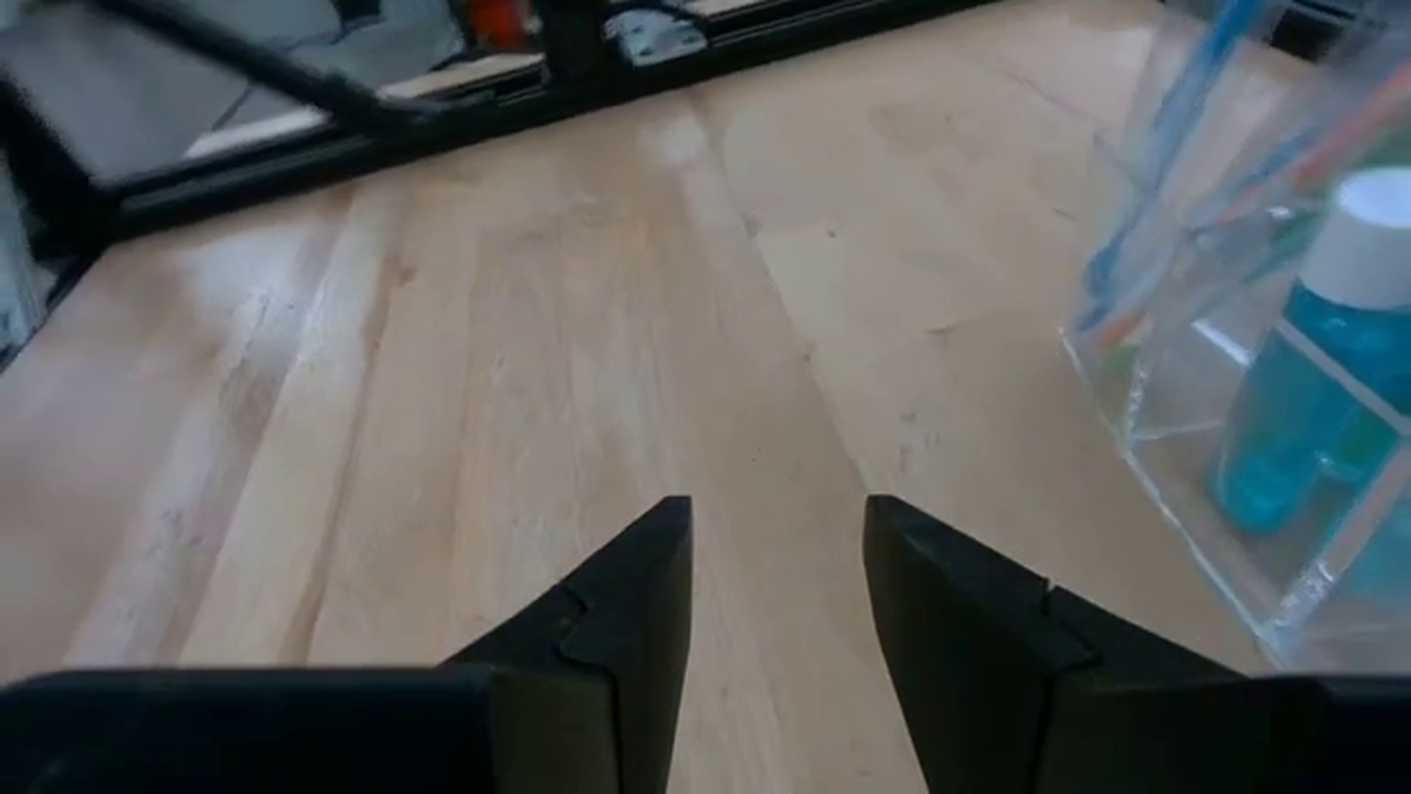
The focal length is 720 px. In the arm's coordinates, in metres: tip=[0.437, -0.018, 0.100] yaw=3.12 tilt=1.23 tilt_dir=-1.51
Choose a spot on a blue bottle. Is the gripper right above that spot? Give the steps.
Blue bottle: at (1306, 433)
Going straight down, the gripper lands at: (834, 776)
Error right in the image ≈ 0.119 m
Error up in the image ≈ 0.050 m
Image right, in the arm's axes = (cos(yaw), sin(yaw)) = (cos(3.12), sin(3.12)) = (-1.000, 0.022)
Image up, in the arm's axes = (-sin(yaw), cos(yaw)) = (-0.022, -1.000)
Move = error right × image right + error up × image up = 0.119 × (-1.000, 0.022) + 0.050 × (-0.022, -1.000) = (-0.120, -0.047) m
Goal = tip + move = (0.437, -0.018) + (-0.120, -0.047) = (0.317, -0.065) m
Distance to move = √((-0.120)² + (-0.047)²) = 0.129 m
Lined up (within 0.02 m)? 0.129 ≥ 0.02, so no
